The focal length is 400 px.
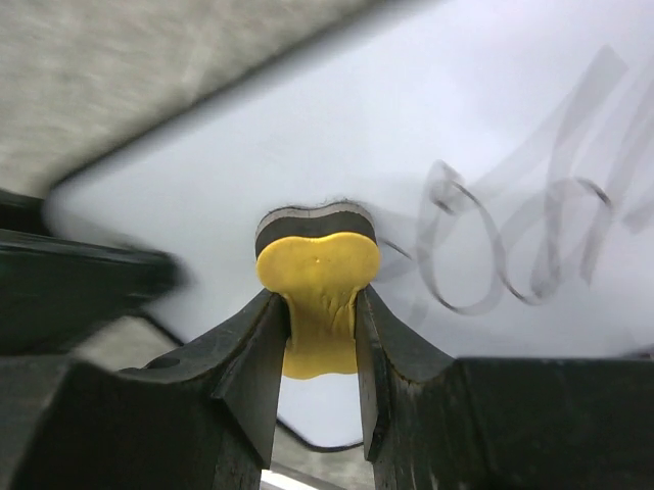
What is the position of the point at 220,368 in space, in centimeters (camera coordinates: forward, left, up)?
(7.4, 2.1, -2.3)

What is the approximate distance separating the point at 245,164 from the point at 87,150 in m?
0.258

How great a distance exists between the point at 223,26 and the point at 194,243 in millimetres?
212

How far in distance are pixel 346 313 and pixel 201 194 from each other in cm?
6.2

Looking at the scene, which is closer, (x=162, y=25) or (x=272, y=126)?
(x=272, y=126)

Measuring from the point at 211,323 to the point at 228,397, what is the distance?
9.9cm

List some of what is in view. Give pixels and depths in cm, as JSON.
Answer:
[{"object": "yellow bone-shaped eraser", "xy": [319, 296], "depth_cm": 12.7}]

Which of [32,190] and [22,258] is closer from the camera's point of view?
[22,258]

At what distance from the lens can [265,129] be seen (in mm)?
121

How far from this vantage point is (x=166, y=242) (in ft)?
0.453

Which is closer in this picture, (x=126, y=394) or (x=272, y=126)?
(x=126, y=394)

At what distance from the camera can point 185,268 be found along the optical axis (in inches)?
5.62

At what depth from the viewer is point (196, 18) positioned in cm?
28.7

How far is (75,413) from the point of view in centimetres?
3.4

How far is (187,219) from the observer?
0.135 meters

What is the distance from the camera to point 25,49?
1.076 feet

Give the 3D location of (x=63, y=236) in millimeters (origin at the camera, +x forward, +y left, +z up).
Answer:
(136, 93, 2)

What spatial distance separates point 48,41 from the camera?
322mm
